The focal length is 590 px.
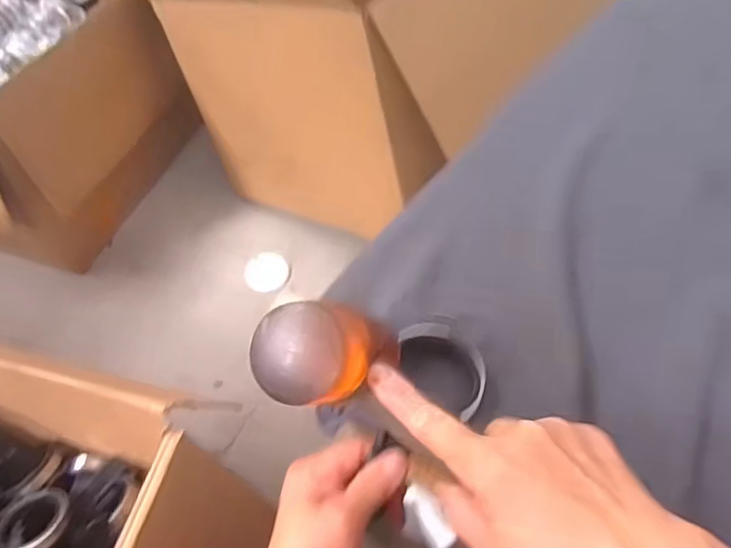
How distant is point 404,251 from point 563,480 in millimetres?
243

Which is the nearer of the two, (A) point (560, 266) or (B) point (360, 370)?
(B) point (360, 370)

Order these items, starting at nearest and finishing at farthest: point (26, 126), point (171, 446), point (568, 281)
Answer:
1. point (568, 281)
2. point (171, 446)
3. point (26, 126)

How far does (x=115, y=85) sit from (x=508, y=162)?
2.371 feet

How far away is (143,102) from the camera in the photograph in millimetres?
1038

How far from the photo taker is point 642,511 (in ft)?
0.815

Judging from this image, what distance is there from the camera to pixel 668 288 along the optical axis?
438 millimetres

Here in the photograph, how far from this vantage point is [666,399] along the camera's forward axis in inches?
15.35

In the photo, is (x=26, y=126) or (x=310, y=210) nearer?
(x=26, y=126)

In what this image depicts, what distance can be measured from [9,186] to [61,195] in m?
0.077

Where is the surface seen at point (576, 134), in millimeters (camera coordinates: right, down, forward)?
(196, -130, 550)

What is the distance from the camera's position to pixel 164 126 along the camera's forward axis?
113.7cm

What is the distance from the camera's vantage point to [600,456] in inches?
10.72

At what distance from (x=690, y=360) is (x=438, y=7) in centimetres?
45.5

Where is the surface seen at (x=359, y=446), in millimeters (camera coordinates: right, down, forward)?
(-4, 112, 384)

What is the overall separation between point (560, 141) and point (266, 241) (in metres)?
0.683

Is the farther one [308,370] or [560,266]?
[560,266]

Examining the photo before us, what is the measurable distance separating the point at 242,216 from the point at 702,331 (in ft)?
2.989

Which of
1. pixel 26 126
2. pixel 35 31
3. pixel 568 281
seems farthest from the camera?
pixel 35 31

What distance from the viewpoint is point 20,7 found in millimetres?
1192

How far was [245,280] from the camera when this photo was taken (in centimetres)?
106.6

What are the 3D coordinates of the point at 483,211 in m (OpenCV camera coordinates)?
(0.098, -0.052, 0.489)

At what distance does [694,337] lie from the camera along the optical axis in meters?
0.413
